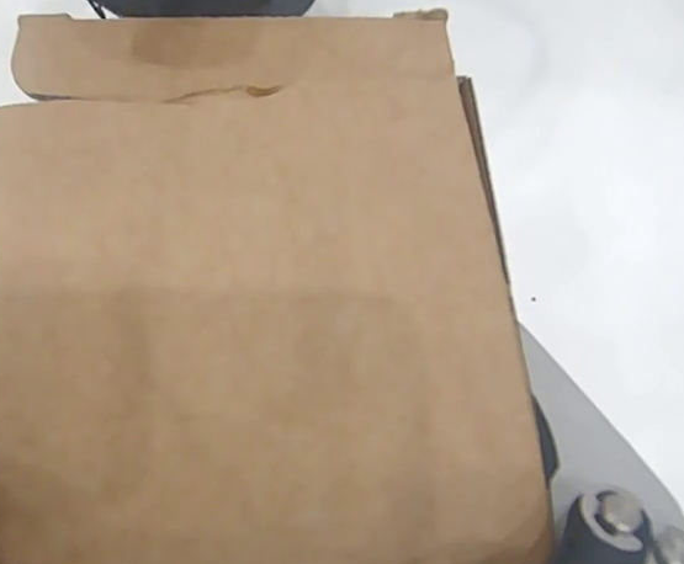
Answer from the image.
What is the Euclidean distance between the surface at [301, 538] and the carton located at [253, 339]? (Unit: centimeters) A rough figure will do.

3 cm.

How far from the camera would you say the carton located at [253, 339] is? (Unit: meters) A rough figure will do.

0.09 m.

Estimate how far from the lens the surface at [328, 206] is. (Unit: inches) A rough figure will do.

4 in.

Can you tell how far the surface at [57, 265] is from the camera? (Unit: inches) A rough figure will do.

3 in.

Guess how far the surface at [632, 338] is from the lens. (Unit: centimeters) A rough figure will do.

19 cm.

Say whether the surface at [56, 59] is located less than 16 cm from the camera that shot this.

Yep.

